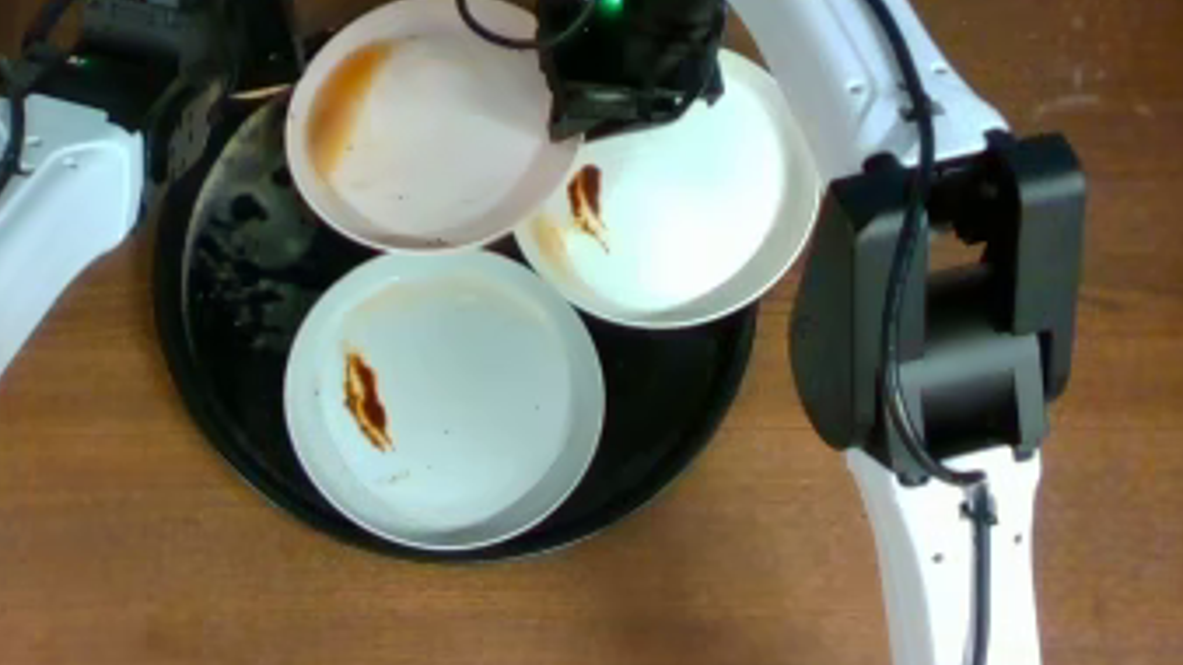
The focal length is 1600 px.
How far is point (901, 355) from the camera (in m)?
0.61
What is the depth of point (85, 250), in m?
0.63
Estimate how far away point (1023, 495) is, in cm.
63.8
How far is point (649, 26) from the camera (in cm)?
83.1
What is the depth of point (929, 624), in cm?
65.1
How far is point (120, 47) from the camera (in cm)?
71.3
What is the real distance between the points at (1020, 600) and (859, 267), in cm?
17.2
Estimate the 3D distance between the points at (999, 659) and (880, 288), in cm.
17.8
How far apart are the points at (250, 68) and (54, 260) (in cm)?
26.5
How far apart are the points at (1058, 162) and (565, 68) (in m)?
0.31
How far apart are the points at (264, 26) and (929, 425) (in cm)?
38.6
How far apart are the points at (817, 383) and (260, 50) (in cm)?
33.7
